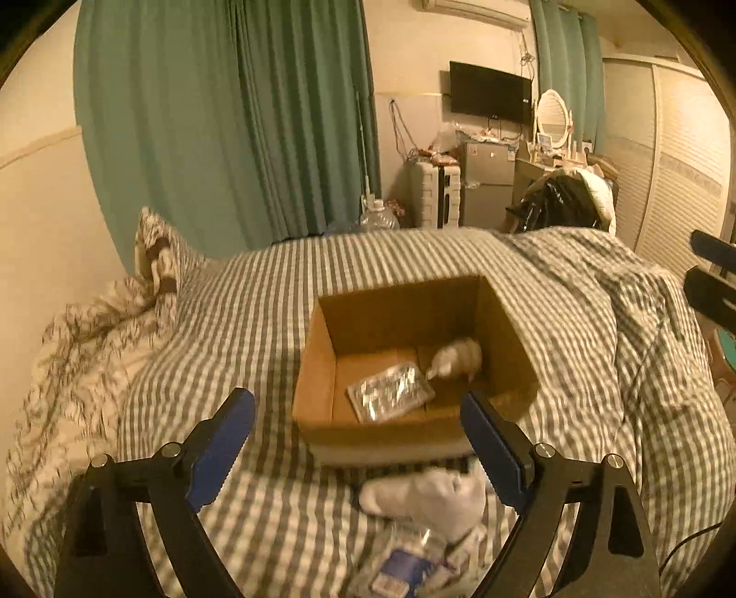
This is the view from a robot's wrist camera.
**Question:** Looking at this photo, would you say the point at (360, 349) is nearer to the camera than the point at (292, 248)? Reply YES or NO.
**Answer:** YES

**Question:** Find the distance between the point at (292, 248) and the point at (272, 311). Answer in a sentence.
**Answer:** A straight line from the point at (292, 248) to the point at (272, 311) would be 23.1 cm long.

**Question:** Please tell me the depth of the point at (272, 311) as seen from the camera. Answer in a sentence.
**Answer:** Along the camera's viewing axis, the point at (272, 311) is 48.3 cm out.

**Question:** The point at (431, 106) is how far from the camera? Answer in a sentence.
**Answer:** In this image, the depth of the point at (431, 106) is roughly 162.5 cm.

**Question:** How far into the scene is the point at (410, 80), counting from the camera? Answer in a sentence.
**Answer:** From the viewpoint of this photo, the point at (410, 80) is 151.5 cm away.

